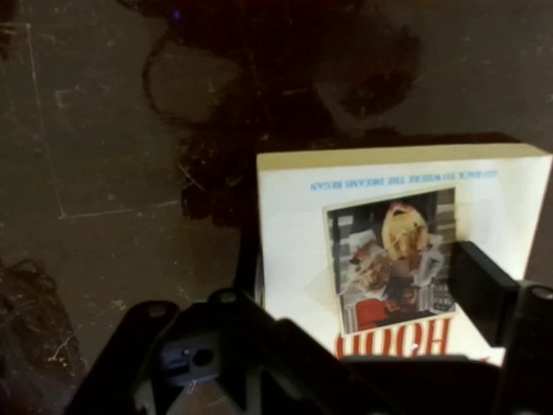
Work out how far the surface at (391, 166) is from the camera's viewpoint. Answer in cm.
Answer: 14.1 cm
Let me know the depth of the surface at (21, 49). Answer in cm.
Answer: 13.8 cm
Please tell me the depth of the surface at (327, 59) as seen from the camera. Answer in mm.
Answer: 146 mm
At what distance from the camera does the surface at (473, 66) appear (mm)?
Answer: 151 mm
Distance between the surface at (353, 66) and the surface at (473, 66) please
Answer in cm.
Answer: 4.3 cm
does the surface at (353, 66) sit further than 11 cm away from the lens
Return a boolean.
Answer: true
